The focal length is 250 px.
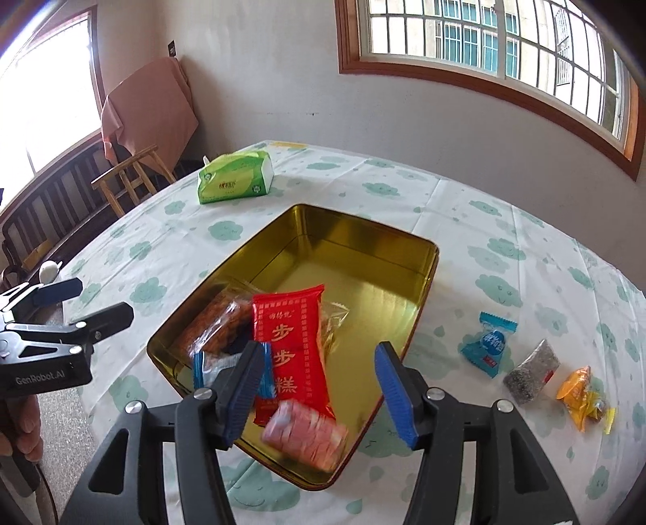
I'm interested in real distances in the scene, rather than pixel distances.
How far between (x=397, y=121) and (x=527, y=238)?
926 millimetres

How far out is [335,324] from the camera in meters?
0.209

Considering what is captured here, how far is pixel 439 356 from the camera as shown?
7.73 inches

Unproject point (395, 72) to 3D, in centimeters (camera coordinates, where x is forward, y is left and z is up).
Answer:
(77.4, -34.3, 91.9)

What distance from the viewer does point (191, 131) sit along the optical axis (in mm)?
1709

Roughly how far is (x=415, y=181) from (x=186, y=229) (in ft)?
1.393

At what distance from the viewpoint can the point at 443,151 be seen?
2.966 feet

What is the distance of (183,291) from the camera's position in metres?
0.271

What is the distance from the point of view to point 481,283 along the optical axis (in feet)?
0.817

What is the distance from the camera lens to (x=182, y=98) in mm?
1490

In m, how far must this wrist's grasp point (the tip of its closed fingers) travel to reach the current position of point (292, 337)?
0.051

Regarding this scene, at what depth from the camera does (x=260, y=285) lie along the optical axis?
10.48 inches

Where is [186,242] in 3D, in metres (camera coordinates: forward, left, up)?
(0.339, 0.201, 0.056)

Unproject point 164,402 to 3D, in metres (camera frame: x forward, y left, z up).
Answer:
(0.177, 0.142, -0.114)

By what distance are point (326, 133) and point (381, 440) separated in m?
1.410

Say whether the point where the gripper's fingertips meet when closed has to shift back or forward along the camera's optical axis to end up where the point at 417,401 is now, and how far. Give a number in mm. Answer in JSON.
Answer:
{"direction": "back", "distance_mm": 58}

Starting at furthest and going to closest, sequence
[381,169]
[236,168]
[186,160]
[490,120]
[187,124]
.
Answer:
1. [186,160]
2. [187,124]
3. [490,120]
4. [381,169]
5. [236,168]

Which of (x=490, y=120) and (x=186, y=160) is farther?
(x=186, y=160)

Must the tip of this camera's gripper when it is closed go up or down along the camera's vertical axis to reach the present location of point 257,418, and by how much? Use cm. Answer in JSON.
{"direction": "down", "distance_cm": 5.9}

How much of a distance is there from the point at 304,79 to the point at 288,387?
57.89 inches

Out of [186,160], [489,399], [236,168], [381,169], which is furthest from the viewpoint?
[186,160]

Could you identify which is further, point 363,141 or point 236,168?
point 363,141

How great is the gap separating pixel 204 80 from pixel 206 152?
0.738 metres

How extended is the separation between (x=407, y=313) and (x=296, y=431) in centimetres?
15.8

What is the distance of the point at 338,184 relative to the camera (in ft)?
1.387

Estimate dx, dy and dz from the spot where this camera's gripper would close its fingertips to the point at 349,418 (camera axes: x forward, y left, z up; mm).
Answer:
(40, -23, -71)
